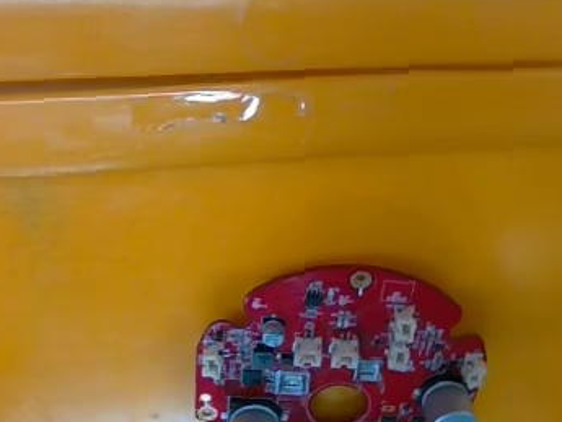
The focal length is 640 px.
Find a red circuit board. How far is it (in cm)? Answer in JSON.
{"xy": [386, 338], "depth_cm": 19.8}
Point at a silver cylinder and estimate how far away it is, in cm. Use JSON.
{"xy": [448, 414], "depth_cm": 19.8}
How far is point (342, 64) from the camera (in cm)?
11.5
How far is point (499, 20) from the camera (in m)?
0.12
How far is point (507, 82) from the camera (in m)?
0.12
